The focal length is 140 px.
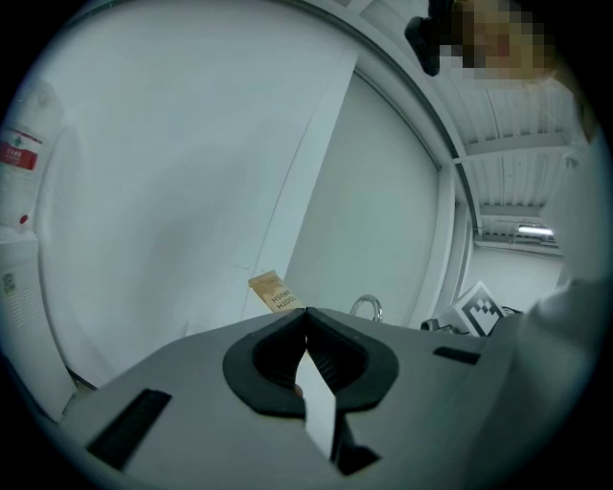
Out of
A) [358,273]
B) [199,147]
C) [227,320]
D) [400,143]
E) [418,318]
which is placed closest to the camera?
[199,147]

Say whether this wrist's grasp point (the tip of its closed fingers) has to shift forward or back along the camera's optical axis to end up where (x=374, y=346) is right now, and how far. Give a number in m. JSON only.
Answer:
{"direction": "back", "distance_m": 0.055}

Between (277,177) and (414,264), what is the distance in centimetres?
127.5

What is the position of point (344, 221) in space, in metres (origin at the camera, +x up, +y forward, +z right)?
(0.105, 0.685, 0.187)

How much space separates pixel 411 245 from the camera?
3.309 ft

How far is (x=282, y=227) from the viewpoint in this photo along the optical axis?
1.341ft

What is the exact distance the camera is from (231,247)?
357 millimetres

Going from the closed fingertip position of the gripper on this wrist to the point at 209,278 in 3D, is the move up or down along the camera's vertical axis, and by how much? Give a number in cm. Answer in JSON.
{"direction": "down", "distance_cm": 4.3}

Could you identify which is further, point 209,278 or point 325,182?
point 325,182

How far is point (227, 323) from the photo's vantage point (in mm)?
363

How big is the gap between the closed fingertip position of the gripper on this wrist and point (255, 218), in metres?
0.326

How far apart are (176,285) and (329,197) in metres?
0.648

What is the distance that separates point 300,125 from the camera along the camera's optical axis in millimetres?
398

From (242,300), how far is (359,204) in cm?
68.5

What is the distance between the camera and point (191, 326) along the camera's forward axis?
0.313 m

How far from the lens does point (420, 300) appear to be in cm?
119.8

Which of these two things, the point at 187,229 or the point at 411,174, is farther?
the point at 411,174

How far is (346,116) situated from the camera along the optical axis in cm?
65.2

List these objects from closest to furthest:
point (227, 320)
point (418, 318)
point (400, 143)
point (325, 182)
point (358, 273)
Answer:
point (227, 320), point (325, 182), point (358, 273), point (400, 143), point (418, 318)

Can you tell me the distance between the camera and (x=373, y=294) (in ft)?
2.741

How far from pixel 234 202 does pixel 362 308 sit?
858 millimetres

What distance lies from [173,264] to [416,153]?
1764 mm

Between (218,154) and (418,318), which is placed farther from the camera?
(418,318)

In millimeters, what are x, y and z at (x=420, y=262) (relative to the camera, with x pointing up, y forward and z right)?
(-184, 1131, 1072)

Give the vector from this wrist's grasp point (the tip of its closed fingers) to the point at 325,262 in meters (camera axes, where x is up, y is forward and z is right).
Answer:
(-0.037, 0.544, 0.081)

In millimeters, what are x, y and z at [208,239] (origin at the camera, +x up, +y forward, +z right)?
(9, 330, -250)

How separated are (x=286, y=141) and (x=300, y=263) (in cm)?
45.6
